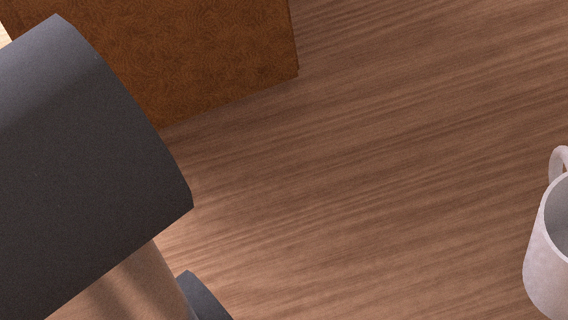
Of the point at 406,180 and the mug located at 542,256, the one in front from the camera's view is the mug located at 542,256.
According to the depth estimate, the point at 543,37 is 766mm from the camera.
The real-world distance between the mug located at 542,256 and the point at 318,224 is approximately 183mm.
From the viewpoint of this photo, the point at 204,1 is 658mm away.
